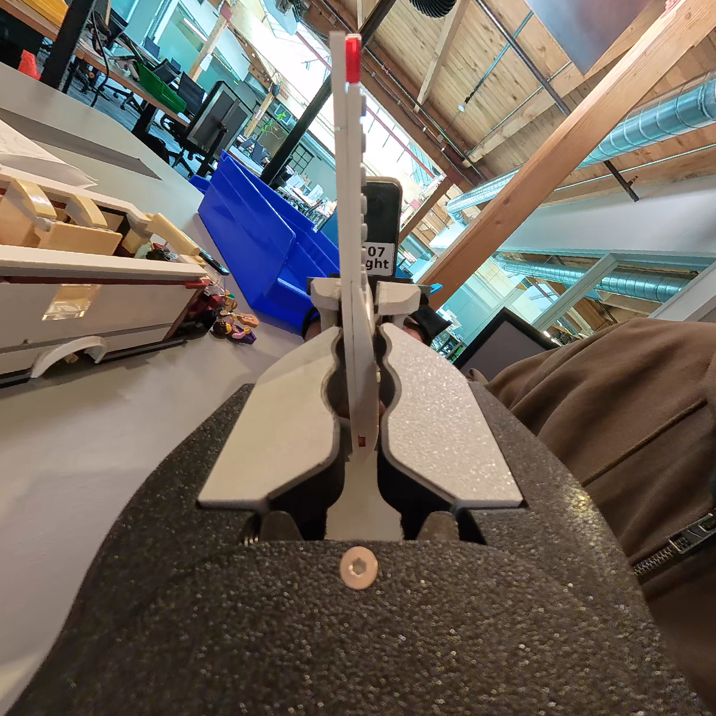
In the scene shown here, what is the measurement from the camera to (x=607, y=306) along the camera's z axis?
442.5 cm

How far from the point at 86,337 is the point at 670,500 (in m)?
0.367

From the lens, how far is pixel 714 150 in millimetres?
2439

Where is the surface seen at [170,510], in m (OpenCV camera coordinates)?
(-0.037, 0.030, 0.062)

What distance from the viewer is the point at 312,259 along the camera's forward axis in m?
0.619

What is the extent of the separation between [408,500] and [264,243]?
0.369 meters

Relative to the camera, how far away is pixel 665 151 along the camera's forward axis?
9.185 feet

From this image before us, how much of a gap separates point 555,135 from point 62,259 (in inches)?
86.21

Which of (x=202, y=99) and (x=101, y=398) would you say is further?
(x=202, y=99)

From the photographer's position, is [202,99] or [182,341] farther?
[202,99]

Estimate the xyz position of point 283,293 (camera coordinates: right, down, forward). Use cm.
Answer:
(-8.8, -7.6, 37.3)

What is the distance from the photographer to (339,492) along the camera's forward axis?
0.254ft

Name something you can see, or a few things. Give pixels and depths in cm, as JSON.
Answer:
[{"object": "long white brick-built plate assembly", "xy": [348, 205], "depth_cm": 10.5}]

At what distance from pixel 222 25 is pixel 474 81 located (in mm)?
4128

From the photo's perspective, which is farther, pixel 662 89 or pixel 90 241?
pixel 662 89

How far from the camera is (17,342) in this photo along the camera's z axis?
126 millimetres

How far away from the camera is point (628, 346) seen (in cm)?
32.9

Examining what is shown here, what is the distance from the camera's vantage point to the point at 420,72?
4724 millimetres
